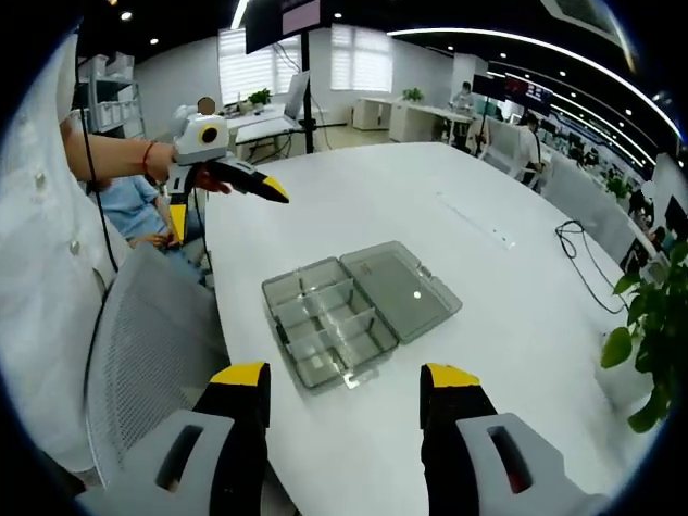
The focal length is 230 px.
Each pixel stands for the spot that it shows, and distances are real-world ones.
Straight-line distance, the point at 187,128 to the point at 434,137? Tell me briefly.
About 451.3 cm.
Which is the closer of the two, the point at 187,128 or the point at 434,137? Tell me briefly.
The point at 187,128 is closer to the camera.
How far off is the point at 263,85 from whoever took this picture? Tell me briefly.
About 346.5 cm.
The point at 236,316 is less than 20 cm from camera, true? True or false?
False
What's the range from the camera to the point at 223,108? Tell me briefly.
That's 304.5 cm.
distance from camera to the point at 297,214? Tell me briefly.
I'd estimate 50.5 cm.
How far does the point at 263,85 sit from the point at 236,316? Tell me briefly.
It comes to 499.9 cm.
